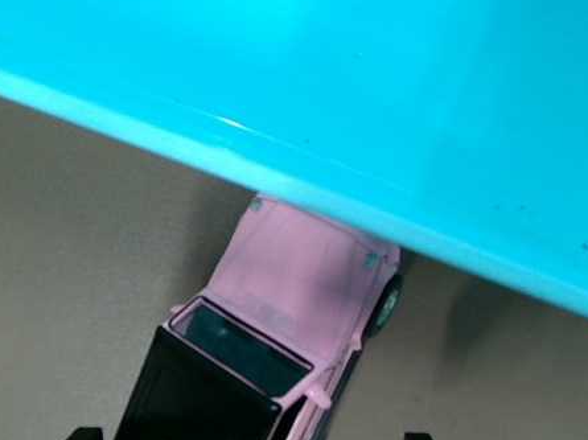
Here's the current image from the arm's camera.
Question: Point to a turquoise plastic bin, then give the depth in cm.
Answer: 420,81, 18 centimetres

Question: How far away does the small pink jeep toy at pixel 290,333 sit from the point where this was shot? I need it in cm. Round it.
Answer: Its depth is about 14 centimetres.

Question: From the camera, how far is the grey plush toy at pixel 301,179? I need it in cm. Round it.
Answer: I can't answer that: there isn't a grey plush toy in the photo.

